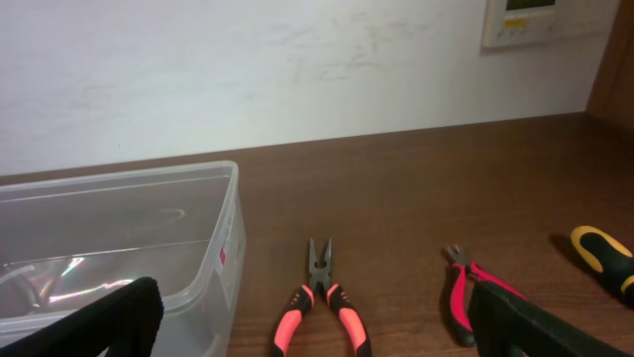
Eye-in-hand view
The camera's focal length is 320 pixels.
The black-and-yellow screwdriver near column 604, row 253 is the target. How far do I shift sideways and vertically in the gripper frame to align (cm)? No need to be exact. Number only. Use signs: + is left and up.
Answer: [-26, -11]
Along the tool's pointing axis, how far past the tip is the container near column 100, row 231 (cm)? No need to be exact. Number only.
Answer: 23
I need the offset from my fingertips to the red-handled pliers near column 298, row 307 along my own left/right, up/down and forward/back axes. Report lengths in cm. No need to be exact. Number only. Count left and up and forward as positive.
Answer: [1, -15, 13]
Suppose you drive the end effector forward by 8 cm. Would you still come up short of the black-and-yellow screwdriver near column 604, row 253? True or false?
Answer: True.
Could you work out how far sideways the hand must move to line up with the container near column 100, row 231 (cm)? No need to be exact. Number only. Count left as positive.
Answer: 25
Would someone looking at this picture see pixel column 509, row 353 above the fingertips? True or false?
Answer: False.
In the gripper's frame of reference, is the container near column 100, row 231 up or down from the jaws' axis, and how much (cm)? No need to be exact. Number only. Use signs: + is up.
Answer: -14
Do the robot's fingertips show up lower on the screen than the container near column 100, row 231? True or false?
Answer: True.
